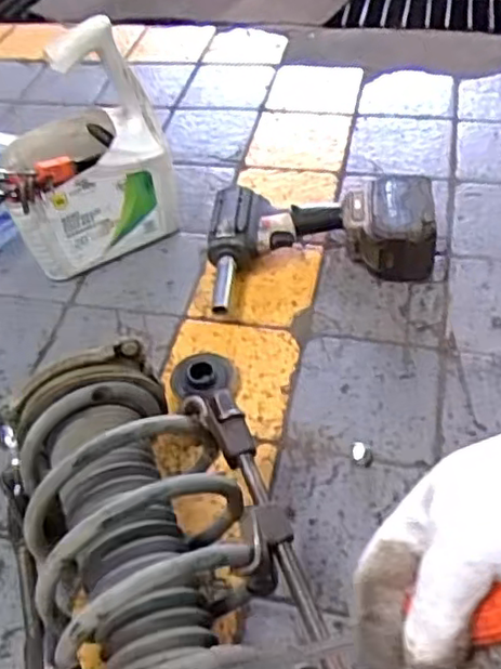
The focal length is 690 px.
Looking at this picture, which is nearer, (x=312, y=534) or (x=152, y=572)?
(x=152, y=572)

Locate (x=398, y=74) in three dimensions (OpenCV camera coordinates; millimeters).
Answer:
(249, -438, 1156)

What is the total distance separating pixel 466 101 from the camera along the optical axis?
1.089 meters

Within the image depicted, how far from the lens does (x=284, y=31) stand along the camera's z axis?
52.72 inches

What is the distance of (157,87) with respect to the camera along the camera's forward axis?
1.262 meters

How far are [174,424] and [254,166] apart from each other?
1.900 feet

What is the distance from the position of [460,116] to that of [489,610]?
910 mm

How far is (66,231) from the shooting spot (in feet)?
2.900

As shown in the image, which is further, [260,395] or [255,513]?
[260,395]

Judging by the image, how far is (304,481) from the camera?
696mm

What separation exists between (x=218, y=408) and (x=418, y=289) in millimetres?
356

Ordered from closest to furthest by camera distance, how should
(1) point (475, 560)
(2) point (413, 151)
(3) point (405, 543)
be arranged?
(1) point (475, 560) < (3) point (405, 543) < (2) point (413, 151)

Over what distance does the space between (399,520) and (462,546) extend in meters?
0.050

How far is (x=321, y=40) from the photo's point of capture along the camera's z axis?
1.294 m

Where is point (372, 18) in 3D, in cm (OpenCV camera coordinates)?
(24.9, -64.2, 139.1)

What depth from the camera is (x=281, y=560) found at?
536 millimetres

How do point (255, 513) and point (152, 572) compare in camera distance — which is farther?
point (255, 513)

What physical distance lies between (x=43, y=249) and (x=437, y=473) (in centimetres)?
69.3

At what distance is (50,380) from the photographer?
2.017 ft

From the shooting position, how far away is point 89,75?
1241 mm

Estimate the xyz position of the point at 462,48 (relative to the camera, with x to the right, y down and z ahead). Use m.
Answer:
(0.387, -0.523, 1.259)

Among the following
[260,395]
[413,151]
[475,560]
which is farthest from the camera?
[413,151]

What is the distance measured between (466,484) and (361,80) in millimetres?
989
